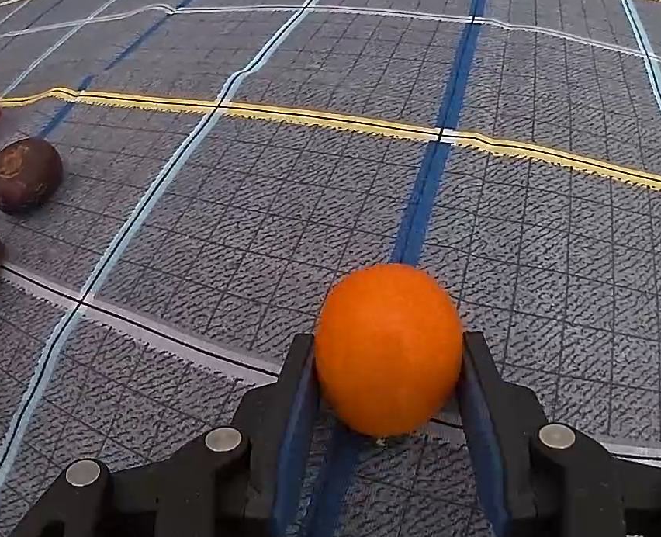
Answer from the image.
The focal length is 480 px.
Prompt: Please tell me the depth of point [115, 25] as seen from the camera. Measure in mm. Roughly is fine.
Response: Point [115, 25] sits about 300 mm away.

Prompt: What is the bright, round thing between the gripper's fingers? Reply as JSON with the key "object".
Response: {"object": "orange"}

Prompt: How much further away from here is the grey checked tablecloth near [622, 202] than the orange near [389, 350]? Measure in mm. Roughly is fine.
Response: The grey checked tablecloth near [622, 202] sits 50 mm further back.

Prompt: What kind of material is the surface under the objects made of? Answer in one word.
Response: Fabric

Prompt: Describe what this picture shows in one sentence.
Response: A black two-fingered gripper is around an orange on a grey checked cloth with blue, yellow and white stripes, and a dark brownish-purple round object is at the left.

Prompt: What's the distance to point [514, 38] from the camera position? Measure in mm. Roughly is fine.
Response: 219 mm, roughly.

